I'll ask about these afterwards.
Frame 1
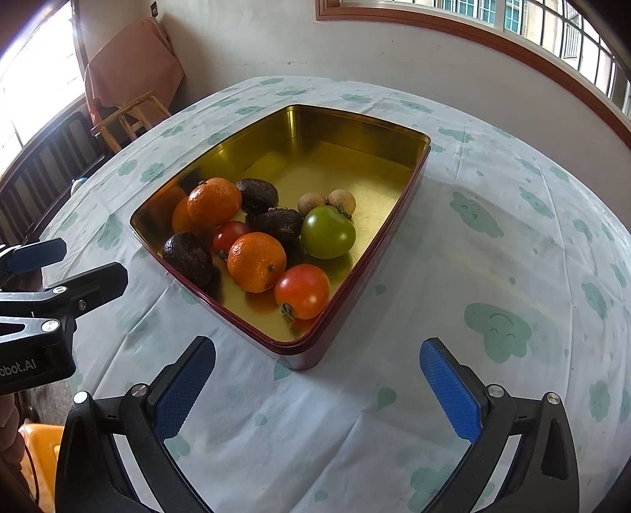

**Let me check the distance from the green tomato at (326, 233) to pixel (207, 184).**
4 in

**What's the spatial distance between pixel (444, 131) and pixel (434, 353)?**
15 in

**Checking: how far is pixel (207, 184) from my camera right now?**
6 in

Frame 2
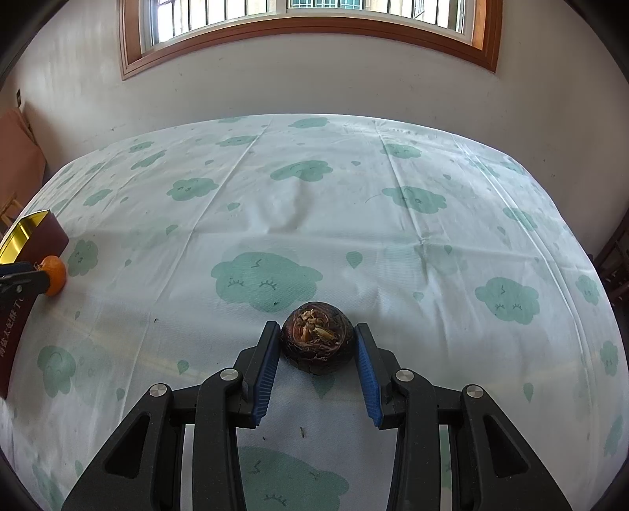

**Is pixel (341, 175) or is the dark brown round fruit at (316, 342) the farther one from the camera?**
pixel (341, 175)

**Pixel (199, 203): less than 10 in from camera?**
yes

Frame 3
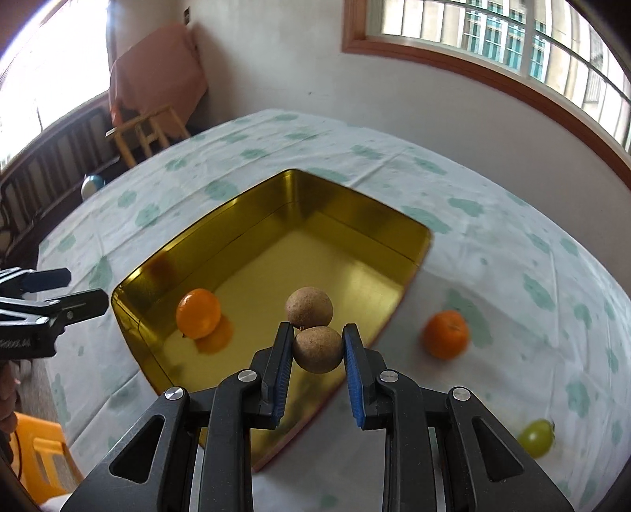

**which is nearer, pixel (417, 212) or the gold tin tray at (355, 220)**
the gold tin tray at (355, 220)

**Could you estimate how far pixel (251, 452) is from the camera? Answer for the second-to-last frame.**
3 in

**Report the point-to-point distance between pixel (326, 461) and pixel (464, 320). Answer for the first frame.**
5 in

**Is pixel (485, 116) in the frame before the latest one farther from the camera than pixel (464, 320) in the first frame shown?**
yes

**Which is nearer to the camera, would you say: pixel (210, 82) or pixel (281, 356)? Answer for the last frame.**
pixel (281, 356)

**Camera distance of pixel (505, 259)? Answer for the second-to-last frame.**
7 in

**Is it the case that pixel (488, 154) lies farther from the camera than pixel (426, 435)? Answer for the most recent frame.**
yes

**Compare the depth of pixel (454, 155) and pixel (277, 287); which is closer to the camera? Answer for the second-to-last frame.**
pixel (277, 287)

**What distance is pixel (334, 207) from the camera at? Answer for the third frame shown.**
10 in

